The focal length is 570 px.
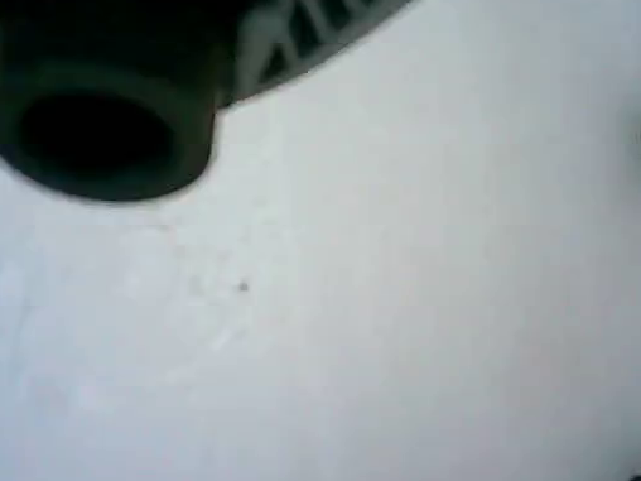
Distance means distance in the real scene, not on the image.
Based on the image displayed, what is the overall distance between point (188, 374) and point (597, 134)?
22.3 cm

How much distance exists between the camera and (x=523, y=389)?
0.873ft

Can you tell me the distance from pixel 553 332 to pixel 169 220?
190mm

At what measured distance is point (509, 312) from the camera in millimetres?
265

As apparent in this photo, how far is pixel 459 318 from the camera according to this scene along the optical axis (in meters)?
0.268

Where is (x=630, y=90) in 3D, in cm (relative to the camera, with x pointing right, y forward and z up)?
(13.7, 25.3, 6.6)

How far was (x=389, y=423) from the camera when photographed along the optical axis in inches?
10.81

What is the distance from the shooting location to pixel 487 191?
263 mm

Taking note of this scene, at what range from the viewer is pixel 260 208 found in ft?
0.910

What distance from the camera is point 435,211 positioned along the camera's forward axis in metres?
0.267

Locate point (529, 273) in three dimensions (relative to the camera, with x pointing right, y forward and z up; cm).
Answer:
(9.6, 26.3, -1.5)

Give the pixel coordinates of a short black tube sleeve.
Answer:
[97,134]

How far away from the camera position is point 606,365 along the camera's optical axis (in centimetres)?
26.1

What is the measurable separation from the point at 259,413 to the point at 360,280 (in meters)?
0.083

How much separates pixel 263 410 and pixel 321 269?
0.076 meters
